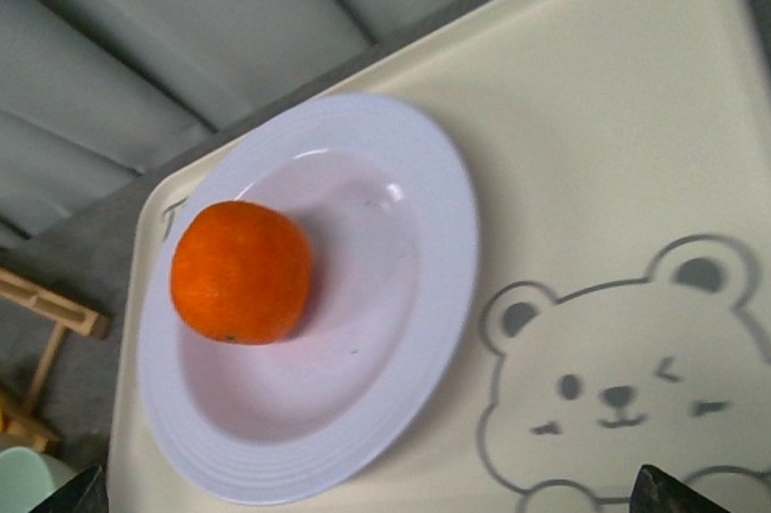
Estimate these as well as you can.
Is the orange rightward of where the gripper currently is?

nope

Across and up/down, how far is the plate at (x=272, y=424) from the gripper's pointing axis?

left by 2.5 cm, down by 13.9 cm

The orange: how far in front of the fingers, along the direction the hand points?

~21.2 cm

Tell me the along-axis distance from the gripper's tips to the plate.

~19.6 cm

